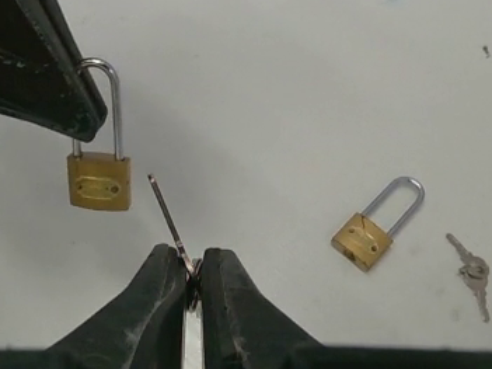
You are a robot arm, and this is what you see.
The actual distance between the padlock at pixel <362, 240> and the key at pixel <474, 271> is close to 7 cm.
